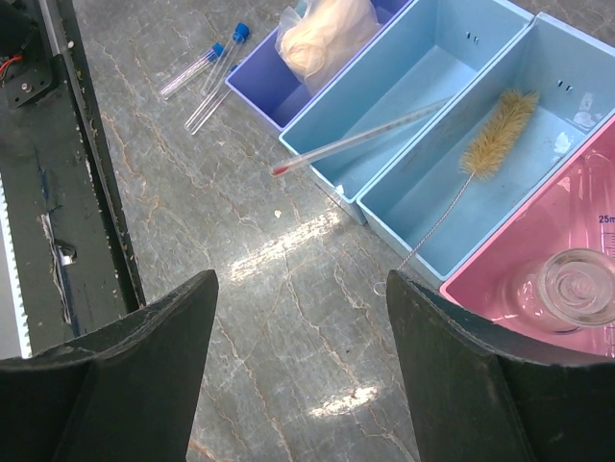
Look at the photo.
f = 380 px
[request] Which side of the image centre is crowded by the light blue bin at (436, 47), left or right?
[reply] Right
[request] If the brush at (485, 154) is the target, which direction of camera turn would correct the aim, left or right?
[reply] Right
